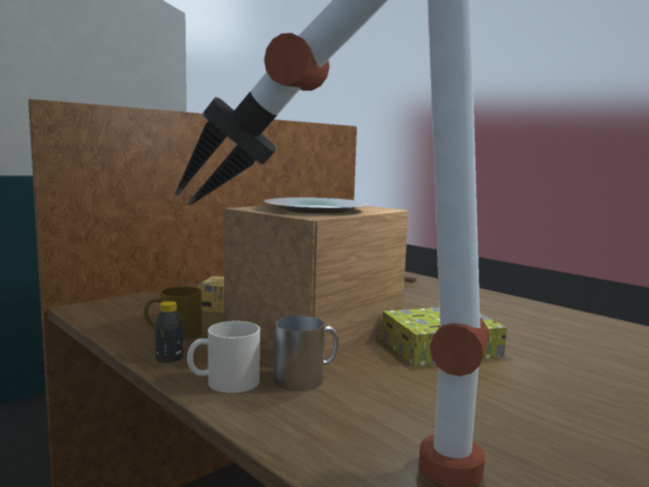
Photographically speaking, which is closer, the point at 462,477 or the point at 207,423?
the point at 462,477

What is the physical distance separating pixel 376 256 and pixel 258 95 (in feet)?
1.774

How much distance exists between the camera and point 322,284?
103.0cm

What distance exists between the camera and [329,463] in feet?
2.357

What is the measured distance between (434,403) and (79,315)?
896mm

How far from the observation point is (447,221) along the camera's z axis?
2.092 feet

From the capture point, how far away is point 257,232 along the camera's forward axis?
43.18 inches

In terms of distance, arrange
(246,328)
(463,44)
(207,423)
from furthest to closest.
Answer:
(246,328), (207,423), (463,44)

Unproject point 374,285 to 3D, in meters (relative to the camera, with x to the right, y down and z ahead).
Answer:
(0.110, 0.092, 1.166)

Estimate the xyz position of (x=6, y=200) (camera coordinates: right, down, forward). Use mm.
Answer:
(-1272, -174, 2126)

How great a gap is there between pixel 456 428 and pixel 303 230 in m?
0.474

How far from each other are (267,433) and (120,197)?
91.0 centimetres

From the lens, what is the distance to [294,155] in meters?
1.851

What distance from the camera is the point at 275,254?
1069mm

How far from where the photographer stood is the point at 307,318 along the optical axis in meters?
0.999

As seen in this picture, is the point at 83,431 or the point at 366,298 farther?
the point at 83,431

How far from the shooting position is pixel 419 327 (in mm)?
1090
